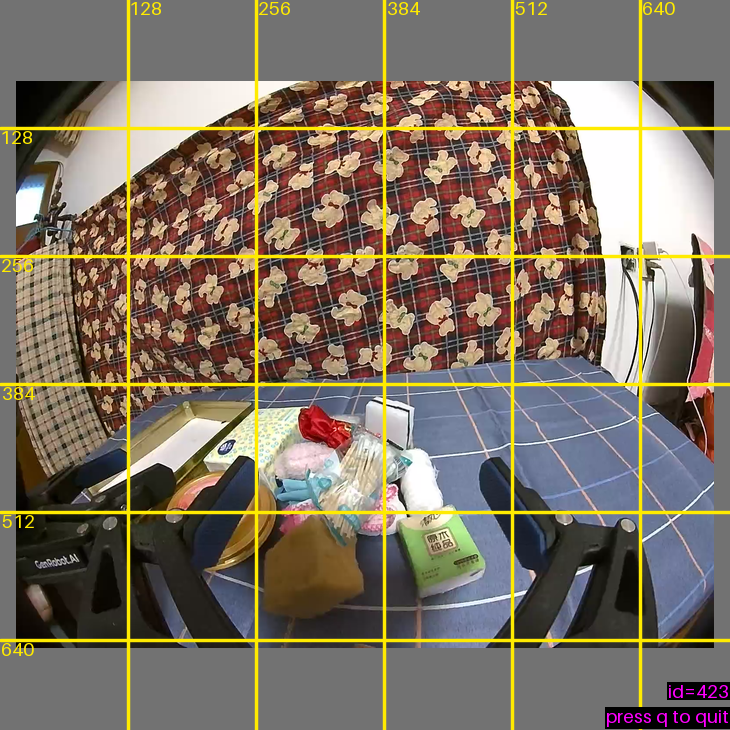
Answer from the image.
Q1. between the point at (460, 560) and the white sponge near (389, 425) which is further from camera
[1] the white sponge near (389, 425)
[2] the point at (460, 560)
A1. [1]

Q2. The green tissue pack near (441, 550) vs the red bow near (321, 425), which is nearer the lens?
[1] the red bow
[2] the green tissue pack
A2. [2]

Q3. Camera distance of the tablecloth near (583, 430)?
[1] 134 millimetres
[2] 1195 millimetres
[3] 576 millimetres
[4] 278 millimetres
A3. [4]

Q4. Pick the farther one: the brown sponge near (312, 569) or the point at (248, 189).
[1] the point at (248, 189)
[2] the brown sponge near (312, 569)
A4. [1]

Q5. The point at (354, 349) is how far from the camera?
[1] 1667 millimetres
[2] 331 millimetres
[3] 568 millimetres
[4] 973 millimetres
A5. [3]

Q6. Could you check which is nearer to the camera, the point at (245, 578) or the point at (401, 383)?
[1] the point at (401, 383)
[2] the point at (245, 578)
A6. [2]

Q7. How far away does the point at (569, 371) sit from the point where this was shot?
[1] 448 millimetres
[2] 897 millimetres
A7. [1]

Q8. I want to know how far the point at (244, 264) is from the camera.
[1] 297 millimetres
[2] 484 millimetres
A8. [2]

